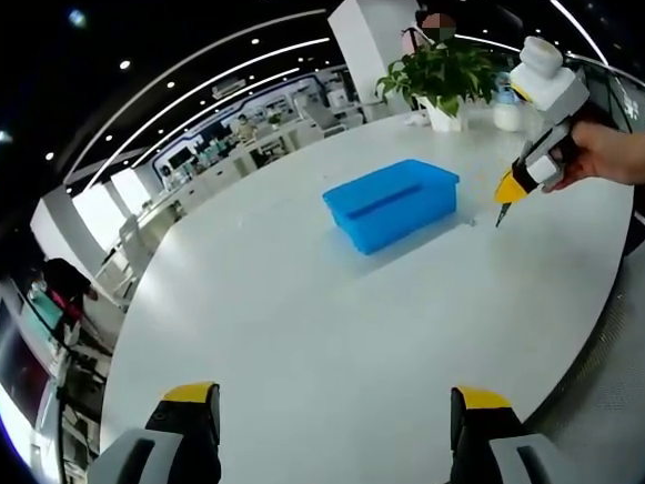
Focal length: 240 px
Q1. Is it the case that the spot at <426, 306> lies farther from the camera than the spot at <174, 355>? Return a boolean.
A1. false

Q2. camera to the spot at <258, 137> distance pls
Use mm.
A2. 3469 millimeters

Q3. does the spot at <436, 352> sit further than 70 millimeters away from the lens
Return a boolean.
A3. true

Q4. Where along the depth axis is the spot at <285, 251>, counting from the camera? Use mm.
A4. 369 millimeters

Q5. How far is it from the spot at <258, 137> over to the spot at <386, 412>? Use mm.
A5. 3970 millimeters

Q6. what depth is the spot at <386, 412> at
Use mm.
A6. 139 millimeters

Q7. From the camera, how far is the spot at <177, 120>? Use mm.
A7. 3742 millimeters

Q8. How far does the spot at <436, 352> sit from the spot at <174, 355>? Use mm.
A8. 352 millimeters

